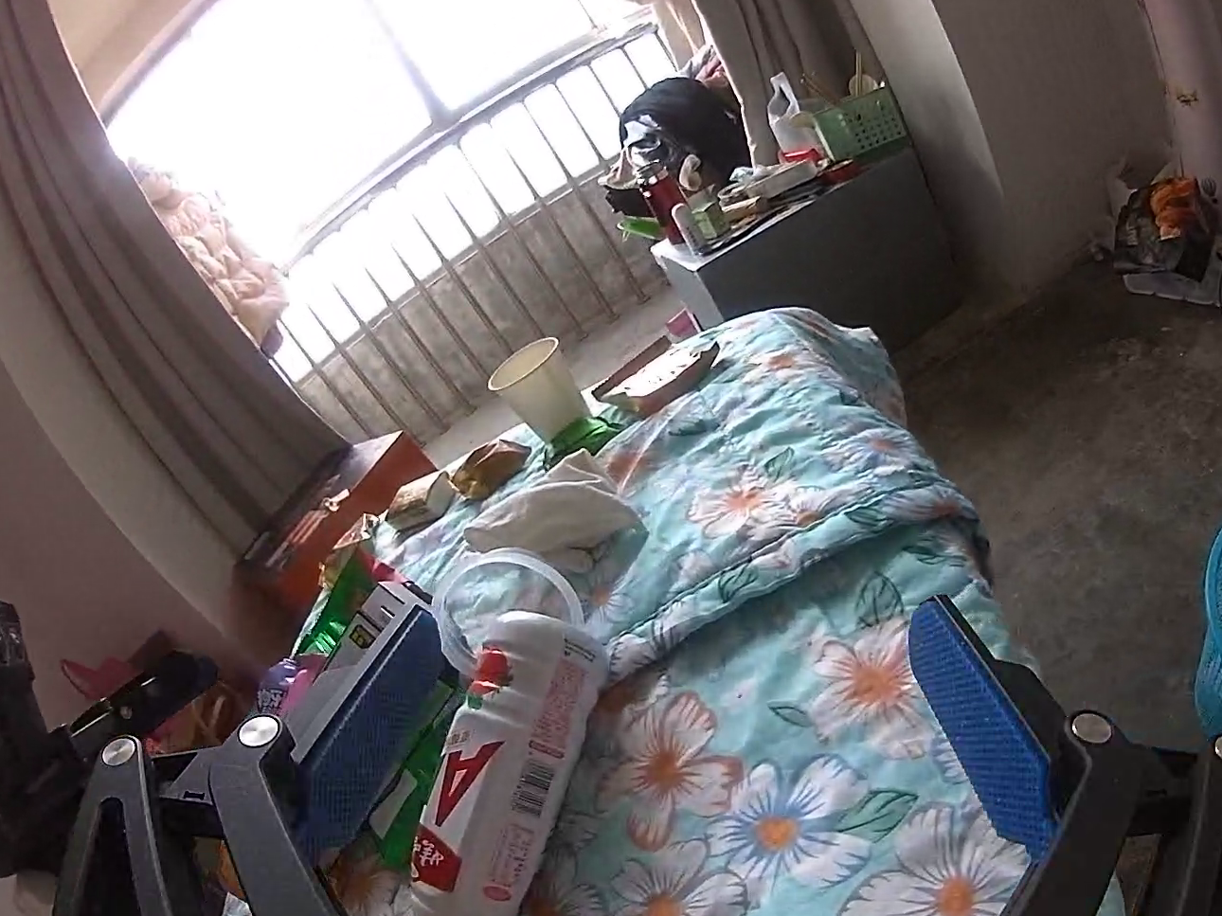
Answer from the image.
If the arm drove the camera straight at either of the green packet @ [394, 819] or the paper cup at the same speed, which would leave less time to stop before impact?
the green packet
If the green packet @ [394, 819] and the paper cup were lined up directly in front of the lens without changing how far each is from it, which would stay fully visible, the green packet @ [394, 819] or the paper cup?
the green packet
Which side should I shove the green packet @ [394, 819] from, left or right, so it slides out of the frame across the closer side edge?
right
